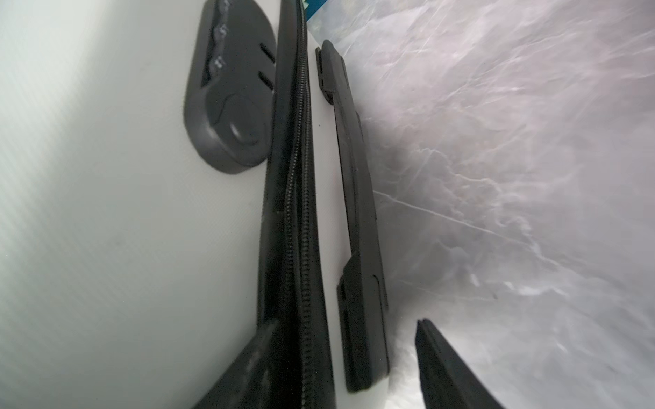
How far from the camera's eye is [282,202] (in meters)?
0.10

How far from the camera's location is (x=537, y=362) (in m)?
0.12

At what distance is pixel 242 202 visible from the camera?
0.281ft

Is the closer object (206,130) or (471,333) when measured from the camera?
(206,130)

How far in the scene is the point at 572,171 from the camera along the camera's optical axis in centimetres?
12.9

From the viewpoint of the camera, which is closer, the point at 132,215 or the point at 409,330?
the point at 132,215

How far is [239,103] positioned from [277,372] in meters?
0.08

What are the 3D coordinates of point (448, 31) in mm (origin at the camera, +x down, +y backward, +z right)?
(-150, -206, 112)

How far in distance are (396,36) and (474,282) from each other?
0.24 metres

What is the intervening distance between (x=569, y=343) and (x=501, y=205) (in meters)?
0.07

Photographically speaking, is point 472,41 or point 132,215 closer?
point 132,215

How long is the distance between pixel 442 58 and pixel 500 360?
0.22 meters

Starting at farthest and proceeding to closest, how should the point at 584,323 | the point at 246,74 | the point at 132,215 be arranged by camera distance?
the point at 584,323
the point at 246,74
the point at 132,215

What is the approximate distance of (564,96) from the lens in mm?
139

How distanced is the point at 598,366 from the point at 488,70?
0.19m

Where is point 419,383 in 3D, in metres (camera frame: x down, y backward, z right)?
(0.058, -0.081, 0.032)

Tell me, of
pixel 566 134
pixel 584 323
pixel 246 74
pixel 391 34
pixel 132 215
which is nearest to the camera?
pixel 132 215

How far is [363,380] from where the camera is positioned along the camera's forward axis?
102mm

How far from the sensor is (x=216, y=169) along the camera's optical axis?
80 mm

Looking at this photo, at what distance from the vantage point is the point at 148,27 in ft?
0.24

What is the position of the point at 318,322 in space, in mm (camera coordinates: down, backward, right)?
(42, -91, -3)

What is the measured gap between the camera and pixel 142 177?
0.222 ft

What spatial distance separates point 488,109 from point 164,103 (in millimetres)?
198
